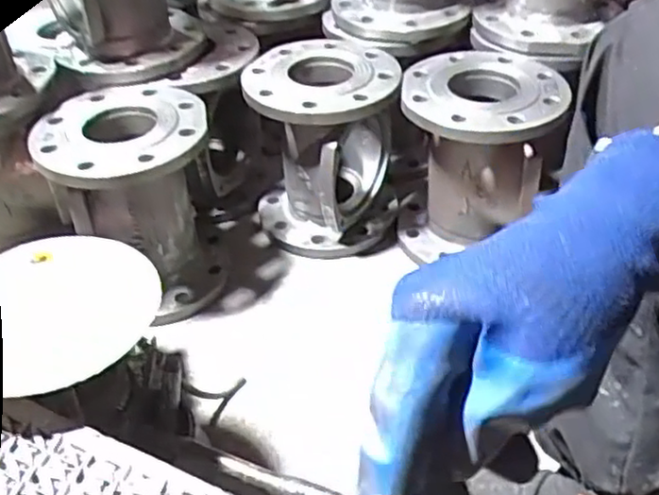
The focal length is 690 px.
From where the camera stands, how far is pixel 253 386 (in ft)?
2.52

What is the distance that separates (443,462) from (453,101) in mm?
602

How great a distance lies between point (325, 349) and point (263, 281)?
13.2cm

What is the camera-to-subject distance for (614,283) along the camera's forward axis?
0.753 feet

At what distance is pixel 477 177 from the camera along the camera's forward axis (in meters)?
0.83

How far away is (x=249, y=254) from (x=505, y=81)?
1.322ft

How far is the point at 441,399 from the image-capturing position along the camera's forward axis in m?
0.24

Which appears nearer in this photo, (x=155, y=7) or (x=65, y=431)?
(x=65, y=431)

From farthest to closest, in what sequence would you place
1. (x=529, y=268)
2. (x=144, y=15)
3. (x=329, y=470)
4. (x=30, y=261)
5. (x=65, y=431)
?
1. (x=144, y=15)
2. (x=329, y=470)
3. (x=30, y=261)
4. (x=65, y=431)
5. (x=529, y=268)

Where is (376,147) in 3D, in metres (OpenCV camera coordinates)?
(0.065, -0.139, 0.963)

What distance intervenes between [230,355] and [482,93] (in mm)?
436

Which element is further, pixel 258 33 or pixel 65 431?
pixel 258 33

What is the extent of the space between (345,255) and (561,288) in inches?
27.29

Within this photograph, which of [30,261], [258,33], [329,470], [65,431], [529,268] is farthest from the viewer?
[258,33]

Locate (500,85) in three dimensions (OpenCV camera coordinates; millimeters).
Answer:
(210, -198, 846)

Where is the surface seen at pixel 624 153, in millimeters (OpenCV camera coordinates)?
(110, -35, 257)

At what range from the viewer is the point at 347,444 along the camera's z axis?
0.72 metres

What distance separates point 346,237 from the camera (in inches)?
36.31

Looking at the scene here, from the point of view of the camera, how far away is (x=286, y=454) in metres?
0.70

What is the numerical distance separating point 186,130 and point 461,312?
575 millimetres

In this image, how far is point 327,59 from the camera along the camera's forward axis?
2.909 ft

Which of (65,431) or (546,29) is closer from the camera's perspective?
(65,431)

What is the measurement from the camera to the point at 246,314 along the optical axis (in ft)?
2.80
